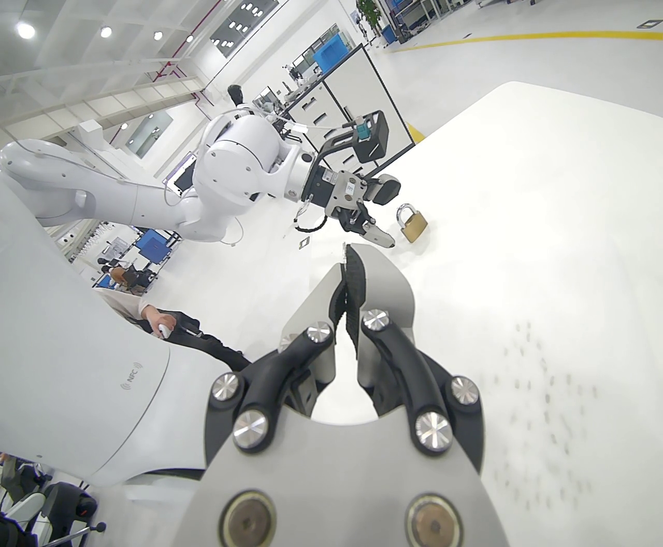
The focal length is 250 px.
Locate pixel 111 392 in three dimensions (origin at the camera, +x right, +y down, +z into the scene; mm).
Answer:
(-299, 182, 304)

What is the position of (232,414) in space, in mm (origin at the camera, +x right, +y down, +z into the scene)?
(-27, 42, 64)

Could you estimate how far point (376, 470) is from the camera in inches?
1.95

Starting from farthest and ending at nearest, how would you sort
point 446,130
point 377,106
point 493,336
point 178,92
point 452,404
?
point 178,92
point 377,106
point 446,130
point 493,336
point 452,404

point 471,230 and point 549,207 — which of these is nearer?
point 549,207

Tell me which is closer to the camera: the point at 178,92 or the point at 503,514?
the point at 503,514

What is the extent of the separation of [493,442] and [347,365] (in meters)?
0.184

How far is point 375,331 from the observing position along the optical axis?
0.275ft

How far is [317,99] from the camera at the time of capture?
5.659ft

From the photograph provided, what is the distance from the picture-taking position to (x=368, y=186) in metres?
0.396

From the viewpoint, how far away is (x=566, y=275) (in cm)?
23.7

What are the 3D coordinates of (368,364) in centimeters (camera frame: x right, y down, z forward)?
(1.2, 3.8, 8.8)

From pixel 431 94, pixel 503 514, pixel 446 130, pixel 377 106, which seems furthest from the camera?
pixel 431 94

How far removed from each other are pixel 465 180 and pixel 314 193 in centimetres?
26.8

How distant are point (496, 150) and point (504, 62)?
2603mm

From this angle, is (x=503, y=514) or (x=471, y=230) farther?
(x=471, y=230)

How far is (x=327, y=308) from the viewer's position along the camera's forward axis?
9.6 cm

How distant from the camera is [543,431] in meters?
0.177

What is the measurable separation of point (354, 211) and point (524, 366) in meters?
0.268

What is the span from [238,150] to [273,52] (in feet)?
21.534

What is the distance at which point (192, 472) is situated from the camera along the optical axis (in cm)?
34.5

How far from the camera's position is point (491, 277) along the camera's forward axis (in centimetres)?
28.6

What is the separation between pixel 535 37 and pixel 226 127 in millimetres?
3180
